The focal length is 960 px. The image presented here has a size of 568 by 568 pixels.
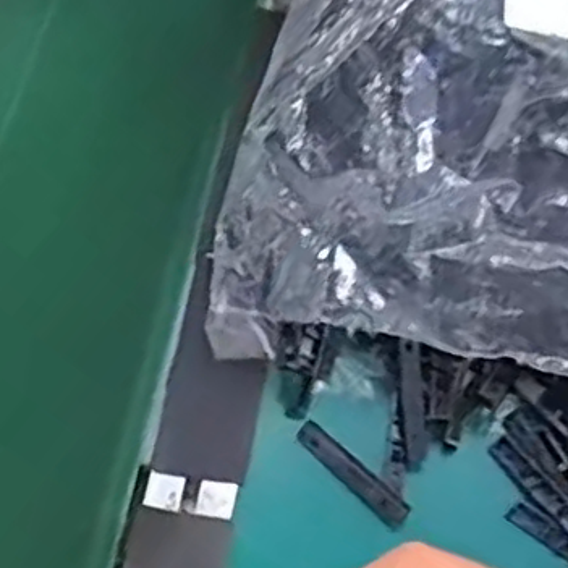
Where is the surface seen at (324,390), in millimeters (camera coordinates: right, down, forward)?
(20, 52, 461)

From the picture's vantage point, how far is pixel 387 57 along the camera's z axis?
49.1 cm

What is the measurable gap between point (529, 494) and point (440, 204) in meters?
0.142

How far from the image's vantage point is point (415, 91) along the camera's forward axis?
1.575 ft

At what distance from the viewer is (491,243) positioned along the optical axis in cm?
45.0

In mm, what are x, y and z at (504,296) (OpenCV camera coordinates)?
(104, 6, 448)

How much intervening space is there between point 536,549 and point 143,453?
0.187 metres

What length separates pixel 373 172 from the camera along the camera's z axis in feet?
1.544

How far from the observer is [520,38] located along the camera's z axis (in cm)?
46.7

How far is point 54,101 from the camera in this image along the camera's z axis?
581 millimetres

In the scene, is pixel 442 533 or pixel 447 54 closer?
pixel 442 533

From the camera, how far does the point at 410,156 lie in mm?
467

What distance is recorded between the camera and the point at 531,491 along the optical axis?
17.16 inches

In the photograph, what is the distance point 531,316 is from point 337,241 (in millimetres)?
97

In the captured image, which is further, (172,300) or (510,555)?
(172,300)

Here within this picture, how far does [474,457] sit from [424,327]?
6.6cm

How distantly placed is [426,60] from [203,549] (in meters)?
0.260

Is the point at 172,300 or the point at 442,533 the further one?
the point at 172,300

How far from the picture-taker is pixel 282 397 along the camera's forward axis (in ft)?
1.512

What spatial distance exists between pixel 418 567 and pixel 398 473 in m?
0.106

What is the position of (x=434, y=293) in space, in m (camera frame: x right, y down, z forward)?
(0.071, 0.005, 0.451)
